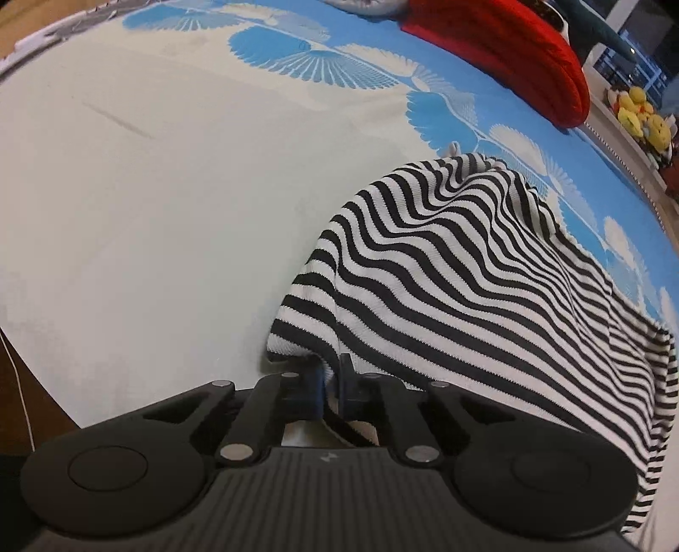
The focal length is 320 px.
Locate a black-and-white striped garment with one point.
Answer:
(467, 272)

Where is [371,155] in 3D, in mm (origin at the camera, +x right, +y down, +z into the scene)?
(35, -118, 271)

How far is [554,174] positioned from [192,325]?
57.2cm

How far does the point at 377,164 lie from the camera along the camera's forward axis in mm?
266

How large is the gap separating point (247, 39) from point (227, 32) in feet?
0.144

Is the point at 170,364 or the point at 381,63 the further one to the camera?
the point at 381,63

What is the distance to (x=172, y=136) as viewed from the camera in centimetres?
22.0

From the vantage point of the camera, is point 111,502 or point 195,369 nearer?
point 111,502

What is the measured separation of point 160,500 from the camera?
0.041m

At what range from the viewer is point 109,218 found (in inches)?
6.98

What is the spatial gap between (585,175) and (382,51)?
20.06 inches

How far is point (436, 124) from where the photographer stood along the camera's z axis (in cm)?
34.3

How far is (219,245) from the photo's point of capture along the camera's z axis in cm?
18.9

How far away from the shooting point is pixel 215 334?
167 mm

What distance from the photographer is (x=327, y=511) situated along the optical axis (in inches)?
1.75

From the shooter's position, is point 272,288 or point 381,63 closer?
point 272,288

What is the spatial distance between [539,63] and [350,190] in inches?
28.49

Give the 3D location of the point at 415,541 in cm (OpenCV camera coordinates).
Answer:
(1.3, 4.1, 3.7)
